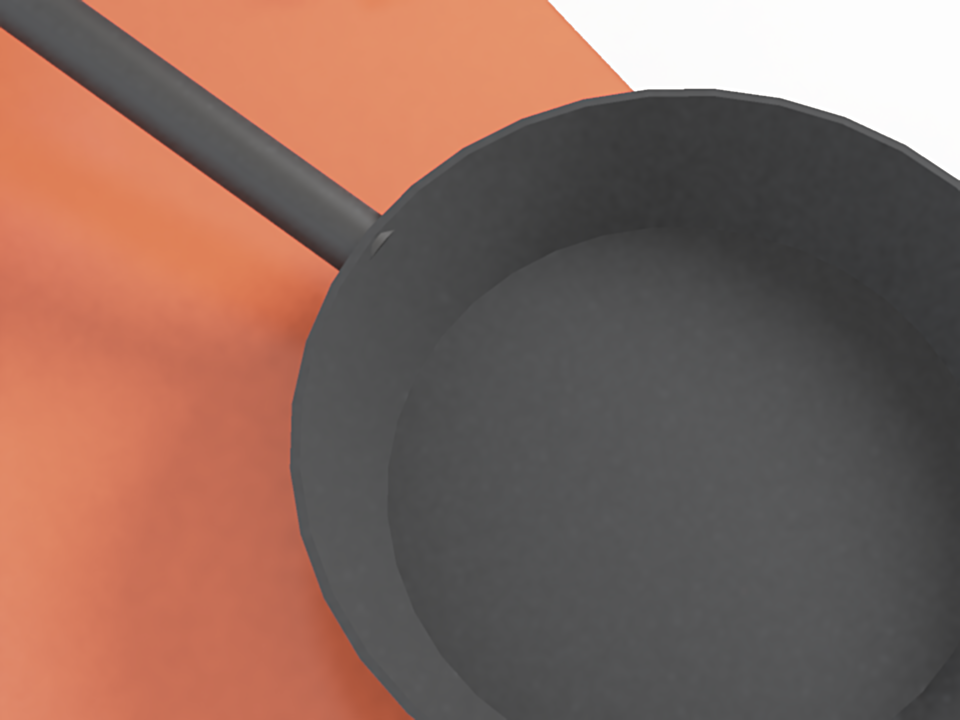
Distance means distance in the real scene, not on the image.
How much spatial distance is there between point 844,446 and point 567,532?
0.091 meters

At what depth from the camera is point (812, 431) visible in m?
0.751

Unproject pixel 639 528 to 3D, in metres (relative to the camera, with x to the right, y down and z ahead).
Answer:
(0.049, 0.051, 0.736)

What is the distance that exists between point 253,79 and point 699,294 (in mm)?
170

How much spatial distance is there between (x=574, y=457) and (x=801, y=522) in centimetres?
7.2

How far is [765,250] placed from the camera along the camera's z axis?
2.558ft

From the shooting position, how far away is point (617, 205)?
0.777 m

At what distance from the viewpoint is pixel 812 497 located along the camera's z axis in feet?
2.430

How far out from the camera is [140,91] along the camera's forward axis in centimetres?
74.3

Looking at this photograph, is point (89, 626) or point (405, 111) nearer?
point (89, 626)

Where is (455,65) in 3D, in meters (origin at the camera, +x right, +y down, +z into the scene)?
(-0.008, -0.100, 0.817)

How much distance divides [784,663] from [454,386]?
5.29 inches

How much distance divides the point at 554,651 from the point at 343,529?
7.3 centimetres

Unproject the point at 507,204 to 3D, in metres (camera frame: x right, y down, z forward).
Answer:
(0.009, -0.049, 0.763)

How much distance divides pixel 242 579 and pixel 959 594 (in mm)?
217

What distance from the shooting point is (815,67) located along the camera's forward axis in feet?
2.678

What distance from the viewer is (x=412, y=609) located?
724 mm

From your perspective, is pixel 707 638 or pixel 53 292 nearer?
pixel 707 638

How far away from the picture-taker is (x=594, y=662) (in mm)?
717

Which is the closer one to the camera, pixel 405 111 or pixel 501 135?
pixel 501 135

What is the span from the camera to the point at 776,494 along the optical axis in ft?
2.432
